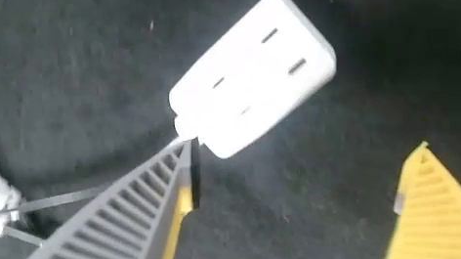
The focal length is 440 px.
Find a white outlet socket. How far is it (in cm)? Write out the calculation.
Pixel: (254, 75)
Edge pixels: (214, 44), (280, 119)
Size in pixels = √((280 − 214)² + (119 − 44)²) = 100 px
Real size ≈ 3.2 cm
Depth = focal length × real size / size in pixels = 440 × 3.2 / 100 = 14.1 cm
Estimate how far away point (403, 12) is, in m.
0.141
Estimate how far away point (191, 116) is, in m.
0.151
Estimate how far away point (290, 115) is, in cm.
15.7
